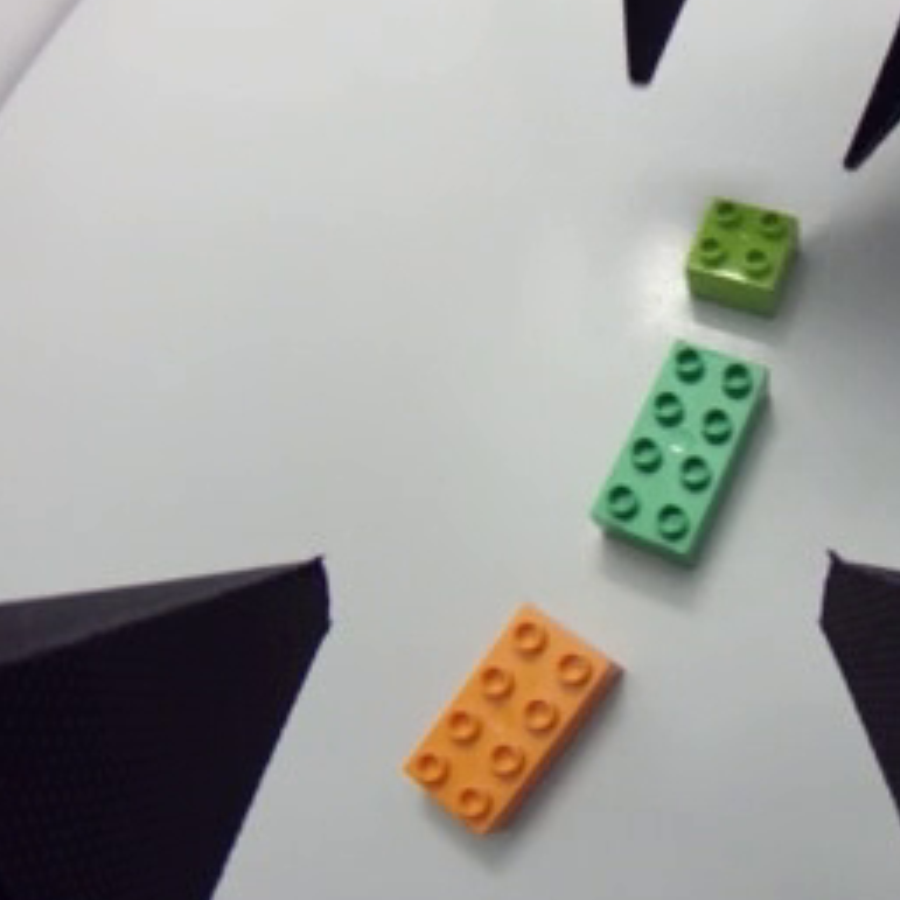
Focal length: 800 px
1. From the camera's view, which side of the orange brick at [506, 712] faces away from the lime brick at [744, 253], left or right, so a sideways reach there won't hit the lime brick at [744, 253]?
Left.
2. If something is placed just right of the orange brick at [506, 712] in the picture, is it on the side of the orange brick at [506, 712] that faces the lime brick at [744, 253]?
Yes.
3. Treating the image as a 2D array with row 0 at the bottom, is the lime brick at [744, 253] in a higher-numbered row than the orange brick at [506, 712]?
Yes.
4. Compared with the green brick at [684, 442], does the lime brick at [744, 253] have more room between it and the photo's bottom edge?
Yes.
